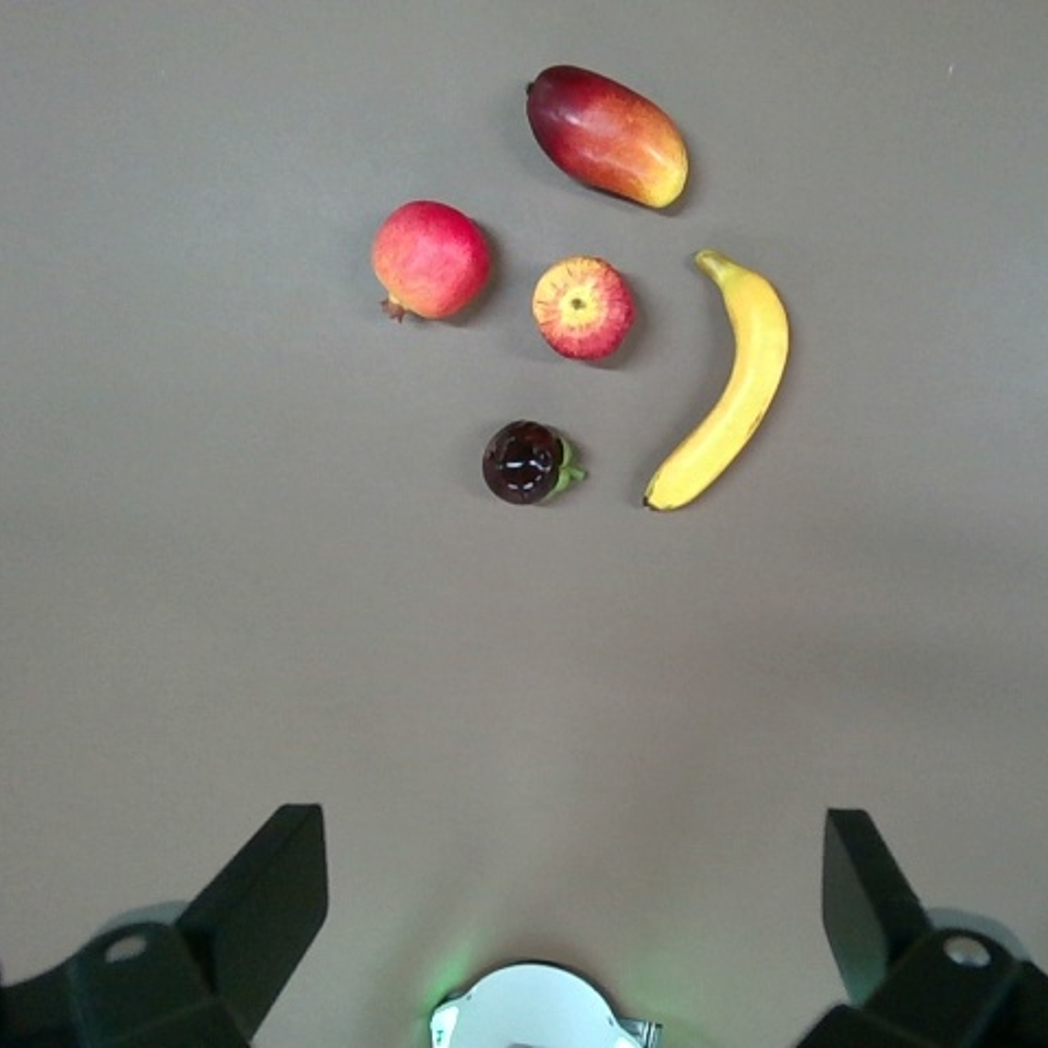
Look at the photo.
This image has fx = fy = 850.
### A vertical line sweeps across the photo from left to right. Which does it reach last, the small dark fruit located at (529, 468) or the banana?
the banana

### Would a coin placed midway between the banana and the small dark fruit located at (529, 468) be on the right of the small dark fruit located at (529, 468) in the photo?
yes

